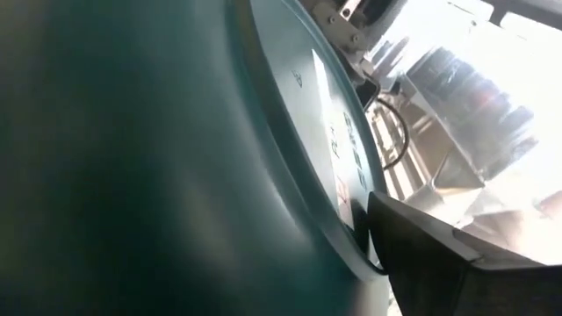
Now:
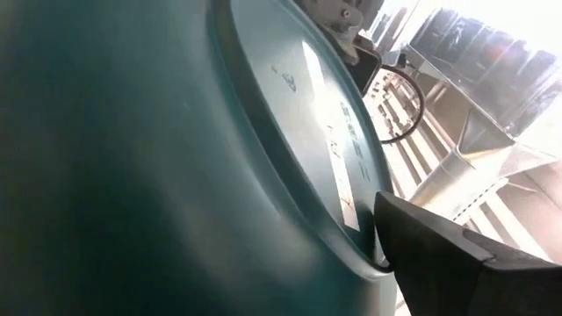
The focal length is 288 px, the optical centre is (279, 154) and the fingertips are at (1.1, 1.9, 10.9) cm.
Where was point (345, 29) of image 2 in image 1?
[353, 52]
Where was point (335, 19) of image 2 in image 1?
[346, 42]
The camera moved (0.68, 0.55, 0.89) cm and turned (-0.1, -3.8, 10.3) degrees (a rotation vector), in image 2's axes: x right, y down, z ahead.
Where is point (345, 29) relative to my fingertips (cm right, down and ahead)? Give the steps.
Match in image 1: (353, 52)
Lens distortion: small
With the camera's turn undone = (353, 52) rotated by (0.1, 3.8, -10.3) degrees = (354, 36)
Shift in x = 354 - 345 = 9 px, too small to triangulate
Depth by eye ~ 22.1 cm
Right of the camera = (x - centre x) * depth / focal length = (345 - 279) * 22.1 / 288 = 5.1 cm
Down from the camera = (y - centre y) * depth / focal length = (29 - 154) * 22.1 / 288 = -9.6 cm
Offset = (right, down, depth) - fingertips = (5.1, -9.6, 22.1) - (1.1, 1.9, 10.9) = (4.0, -11.5, 11.2) cm
Would closing now pinch that exact spot? no
